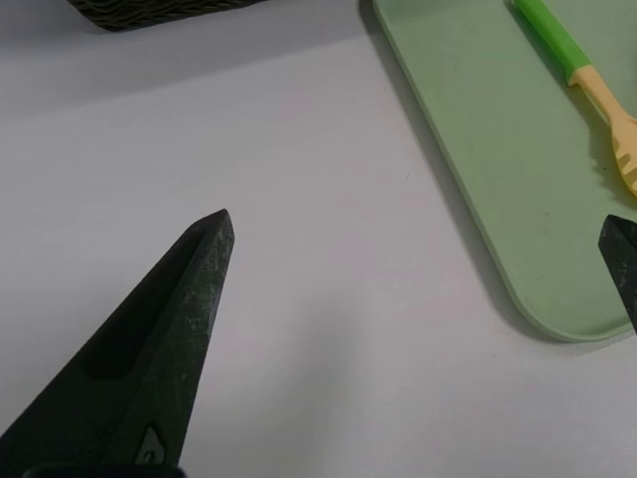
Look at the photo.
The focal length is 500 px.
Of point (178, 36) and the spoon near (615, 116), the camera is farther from point (178, 36).
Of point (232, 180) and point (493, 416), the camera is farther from point (232, 180).
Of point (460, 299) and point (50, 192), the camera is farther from point (50, 192).
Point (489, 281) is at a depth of 24 cm.
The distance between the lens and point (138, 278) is 26 cm.
